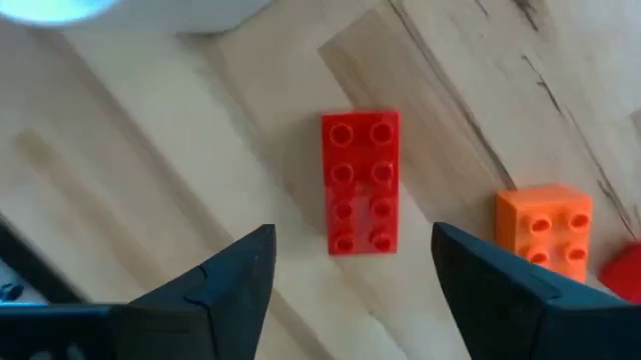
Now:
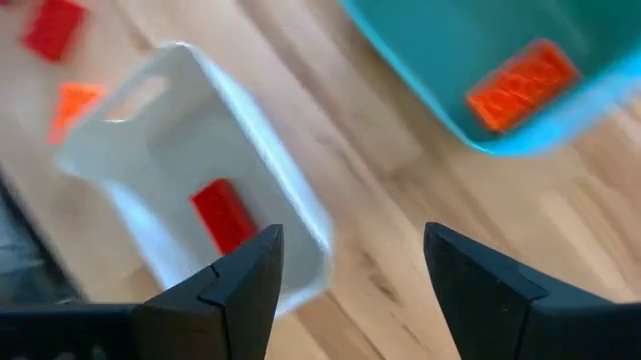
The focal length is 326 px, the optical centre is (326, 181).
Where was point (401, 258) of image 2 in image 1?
out of view
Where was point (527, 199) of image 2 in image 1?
out of view
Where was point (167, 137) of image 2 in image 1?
out of view
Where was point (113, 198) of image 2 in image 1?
out of view
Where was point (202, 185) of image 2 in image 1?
out of view
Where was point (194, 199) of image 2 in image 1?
out of view
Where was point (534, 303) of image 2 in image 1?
on the gripper
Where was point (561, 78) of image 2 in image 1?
out of view
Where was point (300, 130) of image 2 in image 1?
out of view
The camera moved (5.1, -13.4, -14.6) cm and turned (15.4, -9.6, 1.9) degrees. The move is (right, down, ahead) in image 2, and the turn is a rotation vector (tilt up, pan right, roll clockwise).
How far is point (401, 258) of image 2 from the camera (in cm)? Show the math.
Match in image 1: out of view, so can't triangulate
Estimated depth ≈ 27.5 cm
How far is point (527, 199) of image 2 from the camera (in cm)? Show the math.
Match in image 1: out of view, so can't triangulate
Estimated depth ≈ 25.4 cm
